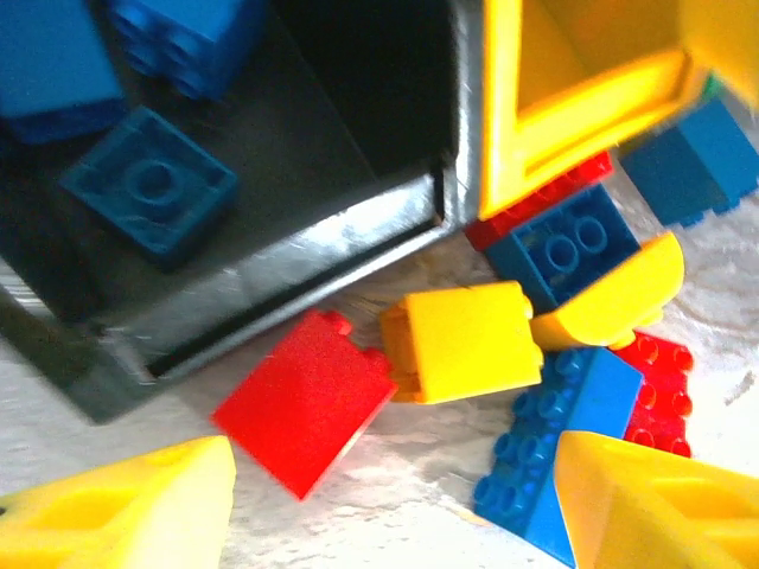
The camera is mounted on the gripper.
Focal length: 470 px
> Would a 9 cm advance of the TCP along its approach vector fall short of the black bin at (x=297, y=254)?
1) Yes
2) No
2
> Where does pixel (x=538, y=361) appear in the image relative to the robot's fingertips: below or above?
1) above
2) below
1
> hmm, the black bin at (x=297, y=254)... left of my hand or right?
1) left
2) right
1
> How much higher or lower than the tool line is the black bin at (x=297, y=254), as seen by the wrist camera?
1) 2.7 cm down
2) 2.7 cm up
2
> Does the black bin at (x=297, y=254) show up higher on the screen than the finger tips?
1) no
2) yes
2
